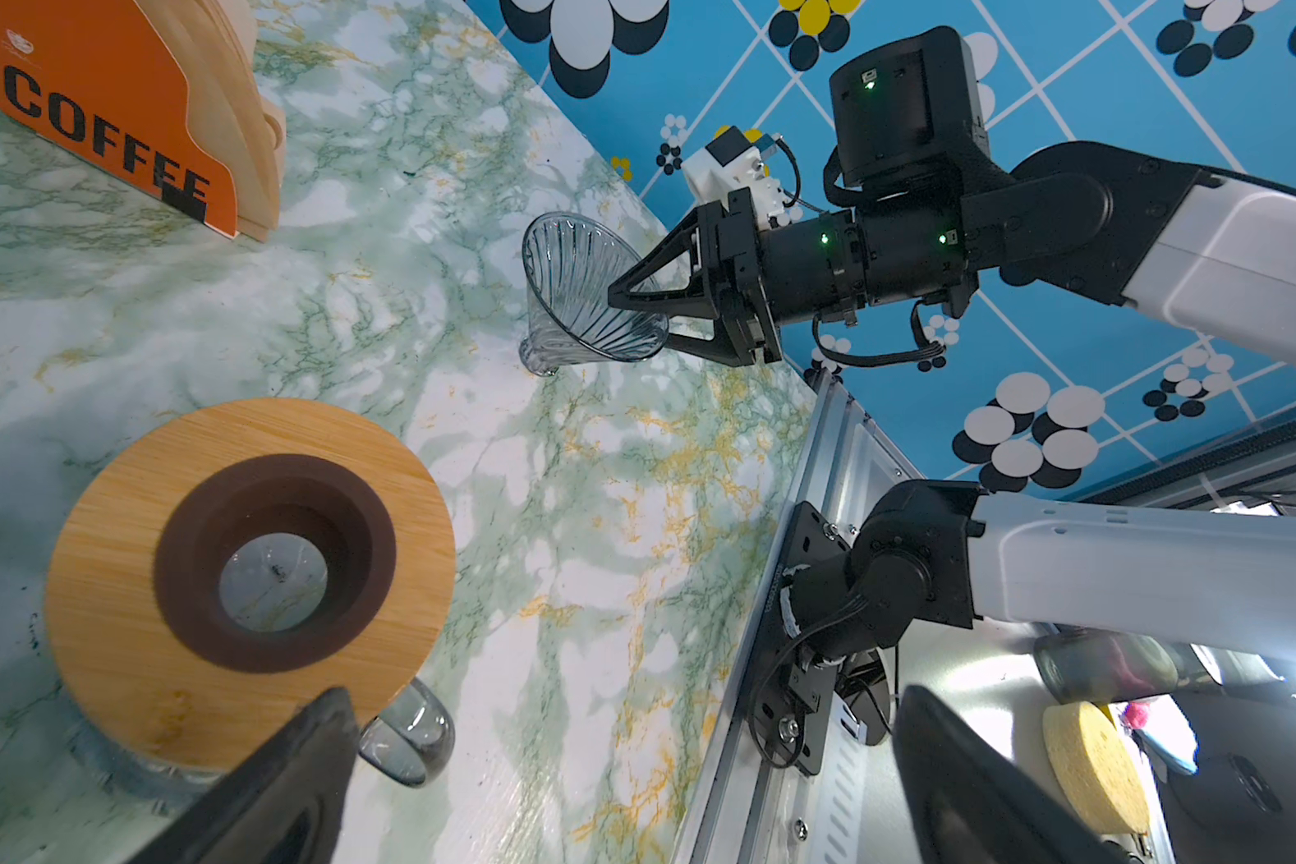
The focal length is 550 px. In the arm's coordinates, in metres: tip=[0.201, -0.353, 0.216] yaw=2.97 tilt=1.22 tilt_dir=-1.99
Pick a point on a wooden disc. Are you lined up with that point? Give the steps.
Wooden disc: pixel (190, 712)
Going straight down, the gripper lands at: (338, 812)
Gap right in the image ≈ -0.061 m
Gap up in the image ≈ 0.011 m
Image right, in the arm's axes = (cos(yaw), sin(yaw)) = (cos(2.97), sin(2.97)) = (-0.985, 0.171)
Image up, in the arm's axes = (-sin(yaw), cos(yaw)) = (-0.171, -0.985)
Move = gap right * image right + gap up * image up = -0.061 * (-0.985, 0.171) + 0.011 * (-0.171, -0.985) = (0.058, -0.021) m
New position = tip + move = (0.201, -0.353) + (0.058, -0.021) = (0.259, -0.374) m
Distance to move = sqrt(0.058^2 + (-0.021)^2) = 0.062 m
Lined up (within 0.02 m)? 0.062 >= 0.02, so no
